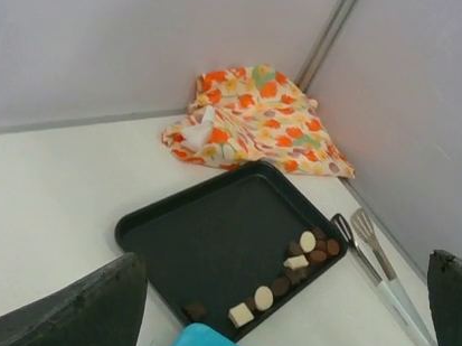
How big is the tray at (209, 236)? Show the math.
Real size: about 23.7 cm
Opposite edges: (189, 188), (282, 305)
Size in the image = sqrt((282 - 189)^2 + (305 - 188)^2) = 149 px
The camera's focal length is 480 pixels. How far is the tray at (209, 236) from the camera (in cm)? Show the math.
Distance = focal length * real size / size in the image = 480 * 23.7 / 149 = 76.3 cm
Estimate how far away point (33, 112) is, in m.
0.755
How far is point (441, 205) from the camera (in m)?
0.942
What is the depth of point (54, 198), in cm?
68.3
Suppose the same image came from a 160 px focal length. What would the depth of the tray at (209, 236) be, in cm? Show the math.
Distance = focal length * real size / size in the image = 160 * 23.7 / 149 = 25.4 cm
